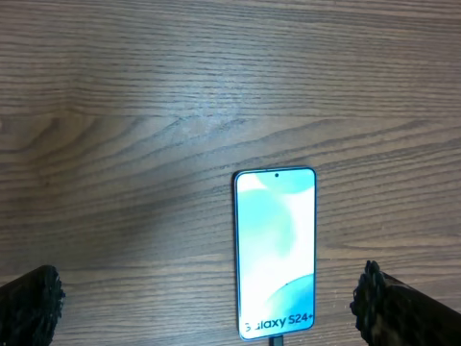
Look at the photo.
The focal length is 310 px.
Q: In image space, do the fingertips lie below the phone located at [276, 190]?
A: Yep.
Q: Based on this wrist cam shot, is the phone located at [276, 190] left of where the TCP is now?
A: Nope.
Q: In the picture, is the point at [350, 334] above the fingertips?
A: Nope.
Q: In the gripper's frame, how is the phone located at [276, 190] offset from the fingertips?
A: Right: 5.4 centimetres, down: 6.0 centimetres, forward: 16.6 centimetres.
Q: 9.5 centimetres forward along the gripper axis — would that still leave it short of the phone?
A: Yep.
